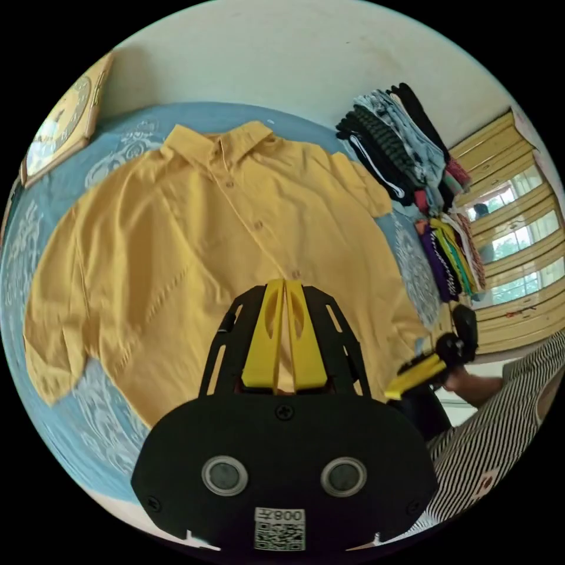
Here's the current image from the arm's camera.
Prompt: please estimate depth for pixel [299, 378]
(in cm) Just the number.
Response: 6.3

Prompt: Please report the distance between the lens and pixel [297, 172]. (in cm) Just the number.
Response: 34.0

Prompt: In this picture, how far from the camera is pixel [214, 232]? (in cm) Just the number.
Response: 24.2

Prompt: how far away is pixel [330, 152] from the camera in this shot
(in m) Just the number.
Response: 0.476

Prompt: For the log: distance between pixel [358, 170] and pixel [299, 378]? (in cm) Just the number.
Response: 67.5

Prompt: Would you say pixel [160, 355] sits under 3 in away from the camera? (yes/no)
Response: No.

